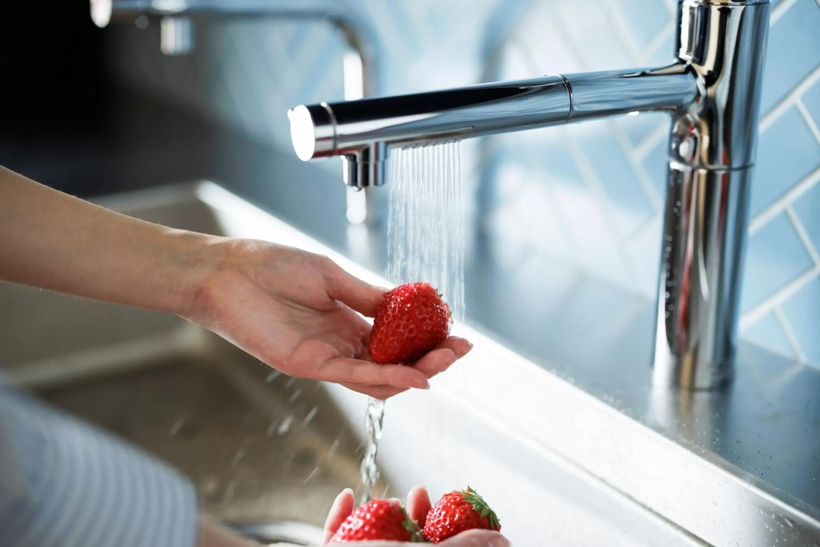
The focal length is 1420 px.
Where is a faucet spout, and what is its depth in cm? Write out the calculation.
Location: (479, 113)
Edges: (292, 139), (695, 80)
Span in the image = √((695 - 292)² + (139 - 80)²) = 407 px
Real span ≈ 19.3 cm
Depth = focal length · real span / span in the image = 1420 · 19.3 / 407 = 67.3 cm
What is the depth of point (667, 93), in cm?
71.5
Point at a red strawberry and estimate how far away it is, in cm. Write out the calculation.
Location: (378, 524)
Edges: (339, 526), (415, 521)
Span in the image = √((415 - 339)² + (526 - 521)²) = 76 px
Real span ≈ 3.6 cm
Depth = focal length · real span / span in the image = 1420 · 3.6 / 76 = 67.3 cm
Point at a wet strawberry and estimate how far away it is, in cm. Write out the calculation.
Location: (408, 324)
Edges: (374, 360), (438, 293)
Span in the image = √((438 - 374)² + (360 - 293)²) = 93 px
Real span ≈ 4.8 cm
Depth = focal length · real span / span in the image = 1420 · 4.8 / 93 = 73.3 cm
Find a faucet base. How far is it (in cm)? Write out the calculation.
Location: (700, 276)
Edges: (690, 388), (710, 170)
Span in the image = √((710 - 690)² + (388 - 170)²) = 219 px
Real span ≈ 11.8 cm
Depth = focal length · real span / span in the image = 1420 · 11.8 / 219 = 76.5 cm
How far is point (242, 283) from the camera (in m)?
0.762
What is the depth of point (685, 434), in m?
0.749
